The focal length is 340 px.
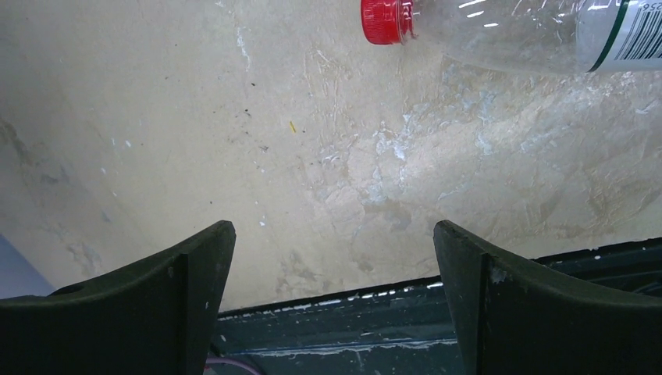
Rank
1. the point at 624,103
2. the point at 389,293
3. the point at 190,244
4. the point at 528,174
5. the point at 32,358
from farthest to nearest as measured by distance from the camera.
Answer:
the point at 389,293, the point at 528,174, the point at 624,103, the point at 190,244, the point at 32,358

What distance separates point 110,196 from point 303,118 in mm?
299

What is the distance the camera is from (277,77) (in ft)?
0.808

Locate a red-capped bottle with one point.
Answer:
(500,32)

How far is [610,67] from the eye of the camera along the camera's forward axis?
0.135m

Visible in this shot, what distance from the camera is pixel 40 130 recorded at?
39.2 cm

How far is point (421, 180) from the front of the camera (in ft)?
0.803

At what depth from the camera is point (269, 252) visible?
0.348m

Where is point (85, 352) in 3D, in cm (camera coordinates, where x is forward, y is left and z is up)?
(6.3, 4.8, -3.0)

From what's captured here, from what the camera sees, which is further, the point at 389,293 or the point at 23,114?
the point at 23,114

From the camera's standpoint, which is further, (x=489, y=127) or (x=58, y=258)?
(x=58, y=258)

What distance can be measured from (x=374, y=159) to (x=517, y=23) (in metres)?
0.120

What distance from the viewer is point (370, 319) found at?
335 millimetres

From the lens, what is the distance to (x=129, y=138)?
0.340 metres

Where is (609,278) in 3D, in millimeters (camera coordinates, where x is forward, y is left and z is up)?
(222, -181, -58)

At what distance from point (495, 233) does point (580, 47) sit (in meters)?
0.140

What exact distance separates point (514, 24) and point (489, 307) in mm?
156

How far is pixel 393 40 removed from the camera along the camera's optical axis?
0.552 ft
